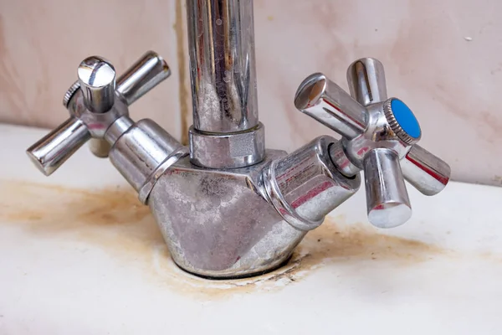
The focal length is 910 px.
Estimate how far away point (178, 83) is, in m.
0.42
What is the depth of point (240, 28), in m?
0.30
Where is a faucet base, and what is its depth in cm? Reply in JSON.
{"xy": [222, 220], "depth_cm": 30.9}
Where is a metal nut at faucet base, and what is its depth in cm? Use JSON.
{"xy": [227, 147], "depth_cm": 30.8}
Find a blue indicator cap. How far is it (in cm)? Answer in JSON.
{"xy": [406, 118], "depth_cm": 28.5}
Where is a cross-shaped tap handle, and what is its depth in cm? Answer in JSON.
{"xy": [375, 140], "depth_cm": 28.3}
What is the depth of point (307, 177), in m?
0.30
